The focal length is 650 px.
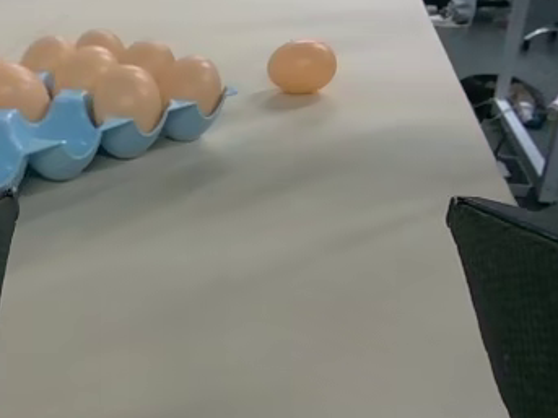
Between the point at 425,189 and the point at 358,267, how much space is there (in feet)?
0.303

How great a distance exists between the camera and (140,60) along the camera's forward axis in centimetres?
40.4

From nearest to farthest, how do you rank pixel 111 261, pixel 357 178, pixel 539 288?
1. pixel 539 288
2. pixel 111 261
3. pixel 357 178

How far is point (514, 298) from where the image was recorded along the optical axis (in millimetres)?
90

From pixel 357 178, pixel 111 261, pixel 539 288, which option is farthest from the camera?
pixel 357 178

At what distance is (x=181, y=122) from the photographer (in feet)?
1.277

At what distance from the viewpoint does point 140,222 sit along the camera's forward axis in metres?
0.321

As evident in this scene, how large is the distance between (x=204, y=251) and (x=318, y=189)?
0.089m

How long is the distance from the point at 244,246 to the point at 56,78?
0.157 meters

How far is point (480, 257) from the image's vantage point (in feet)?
0.328

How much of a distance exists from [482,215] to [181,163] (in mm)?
296

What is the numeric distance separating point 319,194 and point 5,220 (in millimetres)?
270

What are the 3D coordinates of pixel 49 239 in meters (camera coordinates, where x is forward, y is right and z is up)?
(0.301, -0.111, -0.015)

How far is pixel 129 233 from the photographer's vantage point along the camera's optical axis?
31.1 cm

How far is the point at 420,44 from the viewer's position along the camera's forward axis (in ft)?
2.056

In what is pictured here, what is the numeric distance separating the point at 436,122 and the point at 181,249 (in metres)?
0.231

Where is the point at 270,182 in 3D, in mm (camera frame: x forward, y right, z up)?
(366, -6, 15)

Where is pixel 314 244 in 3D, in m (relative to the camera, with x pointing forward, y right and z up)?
(0.310, 0.016, -0.017)

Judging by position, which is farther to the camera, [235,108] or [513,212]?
[235,108]

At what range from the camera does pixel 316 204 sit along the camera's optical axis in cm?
34.6

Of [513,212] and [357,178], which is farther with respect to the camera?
[357,178]

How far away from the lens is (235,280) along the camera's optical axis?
28.0cm

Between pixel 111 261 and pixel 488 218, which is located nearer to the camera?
pixel 488 218
